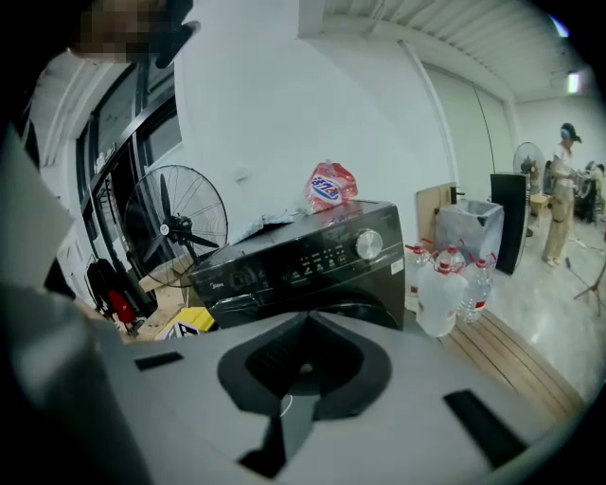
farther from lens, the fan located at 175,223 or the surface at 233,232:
surface at 233,232
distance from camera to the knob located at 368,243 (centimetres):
29.5
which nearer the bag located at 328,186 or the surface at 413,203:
bag located at 328,186
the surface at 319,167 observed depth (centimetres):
55.4
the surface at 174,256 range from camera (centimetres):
108.7
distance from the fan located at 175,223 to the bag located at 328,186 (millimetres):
932
